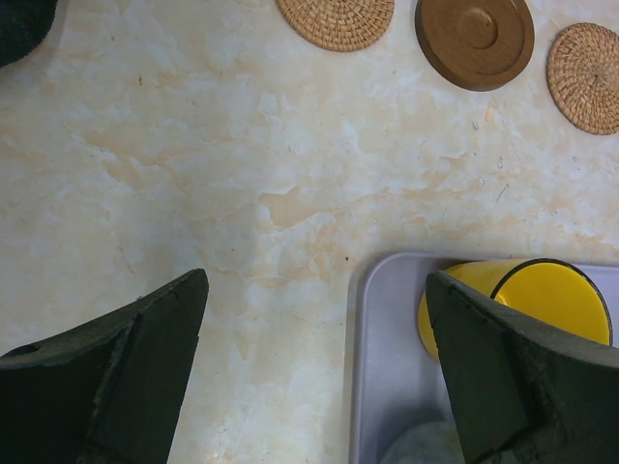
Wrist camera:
For this image, determine the depth of the yellow cup seen at (542, 301). (in m)
0.259 m
I want to know how far point (276, 326) is from the camera. (in m)
0.266 m
Range to point (416, 263), in m?
0.290 m
How far away does point (604, 316) sit from the point where this was shot, in m?
0.222 m
closer to camera: point (74, 334) or point (58, 106)?
point (74, 334)
If I'm looking through this camera, how far away is point (74, 24), in m?
0.256 m
How long would a straight line from the yellow cup seen at (542, 301) to point (276, 326) be, in m?
0.185 m
How far does point (158, 155) sit from point (604, 316), in m?
0.301 m
